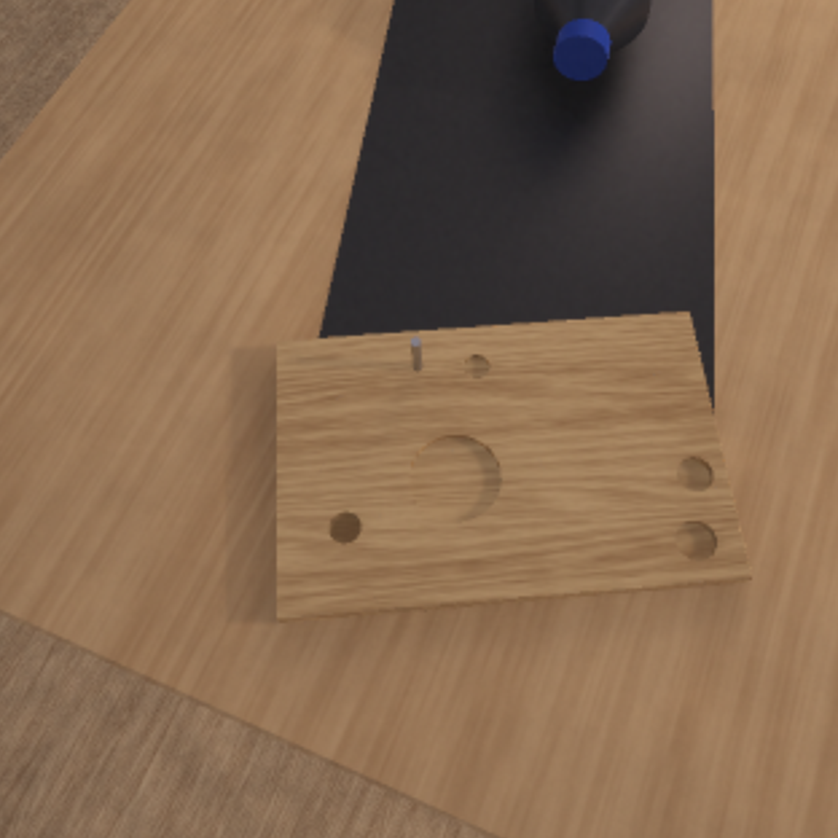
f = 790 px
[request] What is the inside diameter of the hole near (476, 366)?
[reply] 1.3 centimetres
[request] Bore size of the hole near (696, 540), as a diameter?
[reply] 1.9 centimetres
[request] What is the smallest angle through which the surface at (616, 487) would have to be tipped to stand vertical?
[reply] 90 degrees
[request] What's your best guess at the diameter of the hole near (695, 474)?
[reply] 1.7 centimetres
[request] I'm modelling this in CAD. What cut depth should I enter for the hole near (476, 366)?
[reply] 0.3 centimetres
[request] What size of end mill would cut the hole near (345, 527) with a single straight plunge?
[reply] 1.5 centimetres
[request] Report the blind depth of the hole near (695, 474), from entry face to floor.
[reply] 0.5 centimetres
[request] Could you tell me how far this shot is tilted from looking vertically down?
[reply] 24 degrees
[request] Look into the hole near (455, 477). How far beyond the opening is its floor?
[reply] 0.4 centimetres
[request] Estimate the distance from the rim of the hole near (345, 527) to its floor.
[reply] 0.8 centimetres
